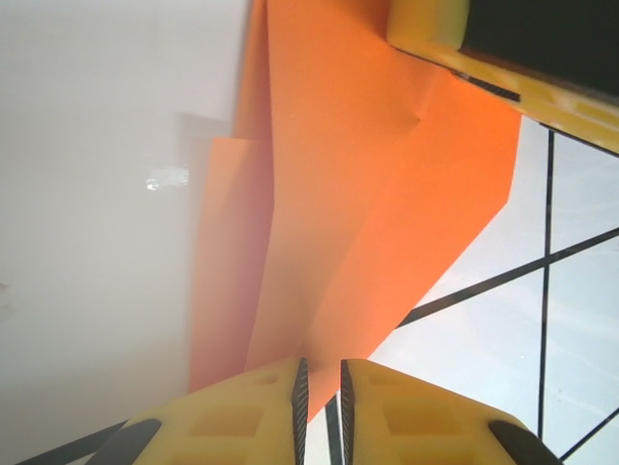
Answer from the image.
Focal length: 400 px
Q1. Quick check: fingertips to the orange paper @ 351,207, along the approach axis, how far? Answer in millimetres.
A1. 21mm

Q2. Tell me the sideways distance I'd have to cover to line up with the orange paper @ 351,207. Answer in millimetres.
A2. 6mm right

